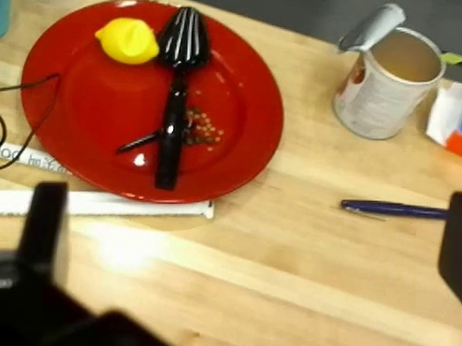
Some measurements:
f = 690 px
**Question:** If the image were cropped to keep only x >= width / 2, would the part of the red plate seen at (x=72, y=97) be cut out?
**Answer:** Yes

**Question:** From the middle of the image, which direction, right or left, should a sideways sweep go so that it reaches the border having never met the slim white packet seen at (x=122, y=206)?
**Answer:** Right

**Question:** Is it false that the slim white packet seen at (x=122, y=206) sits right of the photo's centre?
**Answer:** Yes

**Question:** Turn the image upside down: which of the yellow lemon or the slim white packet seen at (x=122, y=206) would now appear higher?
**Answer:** The slim white packet

